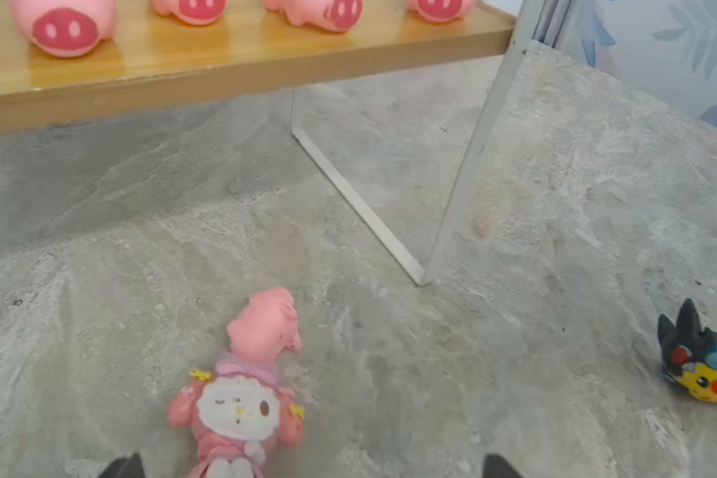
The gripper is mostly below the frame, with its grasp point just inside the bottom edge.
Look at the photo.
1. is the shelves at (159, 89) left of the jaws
yes
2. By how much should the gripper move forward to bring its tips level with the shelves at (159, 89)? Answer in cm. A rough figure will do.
9cm
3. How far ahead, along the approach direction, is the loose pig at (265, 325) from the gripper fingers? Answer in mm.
132mm
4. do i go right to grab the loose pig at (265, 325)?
no
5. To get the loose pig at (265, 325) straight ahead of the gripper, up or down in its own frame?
down
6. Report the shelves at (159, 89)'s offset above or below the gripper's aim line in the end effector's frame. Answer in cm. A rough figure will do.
5cm up
